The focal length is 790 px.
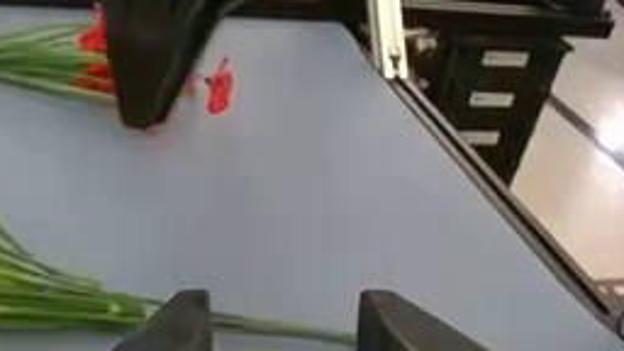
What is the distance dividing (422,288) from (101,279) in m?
0.158

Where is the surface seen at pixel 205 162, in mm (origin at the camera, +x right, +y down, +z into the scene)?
(-63, -8, 458)

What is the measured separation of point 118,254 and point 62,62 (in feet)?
0.568

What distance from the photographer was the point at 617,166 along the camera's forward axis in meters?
2.735

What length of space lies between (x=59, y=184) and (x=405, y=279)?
18.7cm

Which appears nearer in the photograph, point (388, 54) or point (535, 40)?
point (388, 54)

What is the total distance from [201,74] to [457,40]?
29.5 centimetres

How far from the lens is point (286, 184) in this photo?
0.458 m

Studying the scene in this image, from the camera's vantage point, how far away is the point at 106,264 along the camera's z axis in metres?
0.361

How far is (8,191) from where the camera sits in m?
0.393

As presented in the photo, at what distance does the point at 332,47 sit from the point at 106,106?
227 mm

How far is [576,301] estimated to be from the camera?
416mm

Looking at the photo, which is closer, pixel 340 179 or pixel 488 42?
pixel 340 179

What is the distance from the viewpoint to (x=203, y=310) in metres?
0.098

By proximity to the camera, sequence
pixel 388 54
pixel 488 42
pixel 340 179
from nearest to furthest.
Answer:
pixel 340 179, pixel 388 54, pixel 488 42

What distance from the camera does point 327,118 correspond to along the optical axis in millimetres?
541

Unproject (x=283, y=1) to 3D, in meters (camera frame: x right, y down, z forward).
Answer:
(-0.026, -0.150, 0.687)

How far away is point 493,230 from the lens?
0.460m

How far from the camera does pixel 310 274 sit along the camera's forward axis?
0.391 meters

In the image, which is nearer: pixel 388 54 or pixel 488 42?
pixel 388 54

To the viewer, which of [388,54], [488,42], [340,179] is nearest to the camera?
[340,179]

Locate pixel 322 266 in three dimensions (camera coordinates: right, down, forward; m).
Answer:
(0.004, 0.046, 0.396)

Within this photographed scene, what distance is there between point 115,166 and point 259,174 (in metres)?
0.083
